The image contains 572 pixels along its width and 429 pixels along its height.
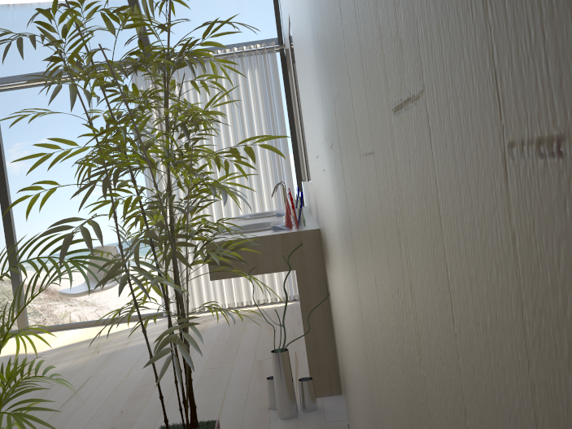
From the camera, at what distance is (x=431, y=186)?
1.90ft

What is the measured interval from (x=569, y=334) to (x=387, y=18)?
0.43 meters

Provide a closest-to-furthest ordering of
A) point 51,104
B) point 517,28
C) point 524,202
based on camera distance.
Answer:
point 517,28, point 524,202, point 51,104

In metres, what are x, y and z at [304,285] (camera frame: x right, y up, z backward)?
(0.08, -0.32, -3.32)

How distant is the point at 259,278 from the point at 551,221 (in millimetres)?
5574

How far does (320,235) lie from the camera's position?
10.9ft

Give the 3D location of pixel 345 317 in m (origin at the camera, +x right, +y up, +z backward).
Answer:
(0.17, -0.30, -2.13)

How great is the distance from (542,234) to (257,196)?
5.50 metres

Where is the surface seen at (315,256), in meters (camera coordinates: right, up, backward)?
(0.13, -0.19, -3.32)

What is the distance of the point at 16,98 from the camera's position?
15.4m

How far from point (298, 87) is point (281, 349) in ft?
4.81

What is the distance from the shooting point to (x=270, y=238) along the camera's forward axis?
3311 mm

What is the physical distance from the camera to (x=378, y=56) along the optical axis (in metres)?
0.77

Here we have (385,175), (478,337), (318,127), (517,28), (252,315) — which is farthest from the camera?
(252,315)

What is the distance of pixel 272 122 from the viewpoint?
5772 mm

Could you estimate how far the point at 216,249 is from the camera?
213cm

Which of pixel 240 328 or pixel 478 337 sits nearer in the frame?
pixel 478 337

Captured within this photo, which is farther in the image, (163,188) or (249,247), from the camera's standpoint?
(163,188)

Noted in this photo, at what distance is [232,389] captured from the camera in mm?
3651

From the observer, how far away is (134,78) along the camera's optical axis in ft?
18.9

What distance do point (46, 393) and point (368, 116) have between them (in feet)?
11.8

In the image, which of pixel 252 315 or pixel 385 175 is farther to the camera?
pixel 252 315

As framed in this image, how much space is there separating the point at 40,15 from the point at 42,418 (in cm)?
1382
